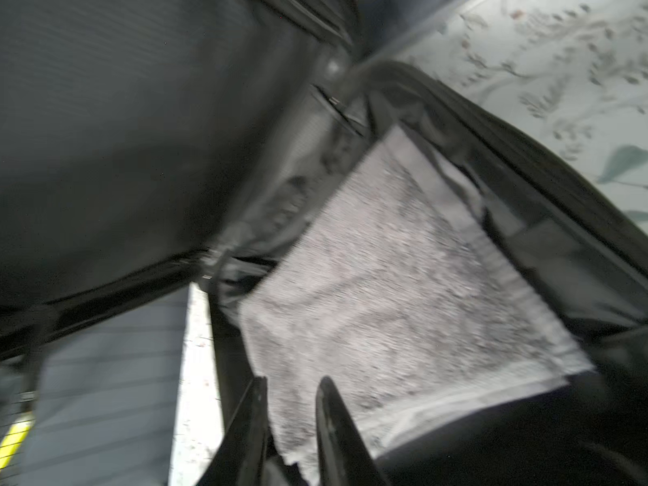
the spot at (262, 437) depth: 8.2 cm
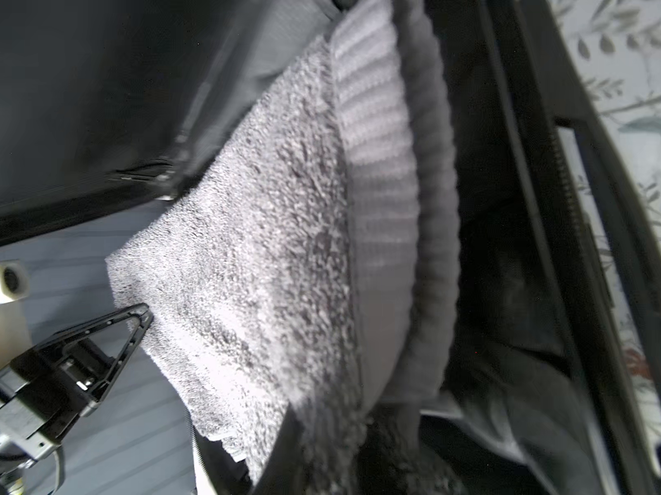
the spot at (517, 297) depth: 11.6 cm
